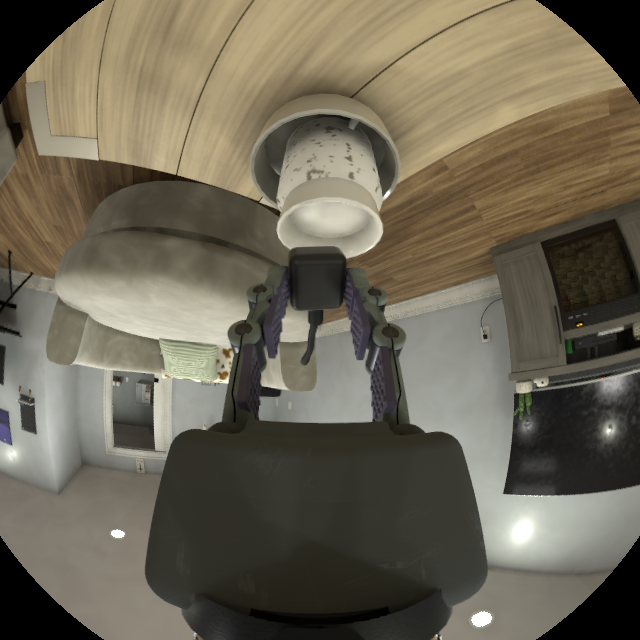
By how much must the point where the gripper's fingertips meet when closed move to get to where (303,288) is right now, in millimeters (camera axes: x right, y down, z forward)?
(-8, -5, 1)

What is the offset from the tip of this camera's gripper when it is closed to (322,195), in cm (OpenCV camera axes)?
(0.3, -6.8, 0.0)

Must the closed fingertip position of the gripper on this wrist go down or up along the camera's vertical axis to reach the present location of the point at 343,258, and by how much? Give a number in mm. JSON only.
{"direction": "up", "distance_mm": 22}

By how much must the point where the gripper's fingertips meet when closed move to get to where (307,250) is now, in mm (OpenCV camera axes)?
(-6, -28, -2)

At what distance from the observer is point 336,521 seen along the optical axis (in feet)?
0.107

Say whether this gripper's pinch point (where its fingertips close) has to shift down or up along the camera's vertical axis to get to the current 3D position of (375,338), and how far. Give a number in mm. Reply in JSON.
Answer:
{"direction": "down", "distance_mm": 22}

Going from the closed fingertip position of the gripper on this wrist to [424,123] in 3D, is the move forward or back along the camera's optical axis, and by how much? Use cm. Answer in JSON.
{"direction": "forward", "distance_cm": 2.5}

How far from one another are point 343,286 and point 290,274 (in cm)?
3.5

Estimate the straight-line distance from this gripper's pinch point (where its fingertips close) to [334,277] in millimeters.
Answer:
16

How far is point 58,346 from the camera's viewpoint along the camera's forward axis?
1.797ft

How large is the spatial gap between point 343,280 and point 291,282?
1.27 inches

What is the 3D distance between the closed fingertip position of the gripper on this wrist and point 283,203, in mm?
95

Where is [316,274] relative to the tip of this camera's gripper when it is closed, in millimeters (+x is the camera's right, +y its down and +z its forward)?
(0, -13, -3)

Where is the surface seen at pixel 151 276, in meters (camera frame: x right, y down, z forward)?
(-0.425, -0.110, 0.473)

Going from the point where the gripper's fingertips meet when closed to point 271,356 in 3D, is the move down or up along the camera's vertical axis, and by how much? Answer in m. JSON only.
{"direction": "down", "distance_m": 0.032}

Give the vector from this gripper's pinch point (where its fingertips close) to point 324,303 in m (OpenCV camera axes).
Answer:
(0.005, 0.004, 0.010)

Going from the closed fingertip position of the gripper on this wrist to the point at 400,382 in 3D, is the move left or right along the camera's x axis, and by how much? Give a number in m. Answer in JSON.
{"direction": "right", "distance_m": 0.033}

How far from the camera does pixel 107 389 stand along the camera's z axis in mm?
2236

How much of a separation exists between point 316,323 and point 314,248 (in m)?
0.053

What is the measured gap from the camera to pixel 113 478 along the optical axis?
1.739m
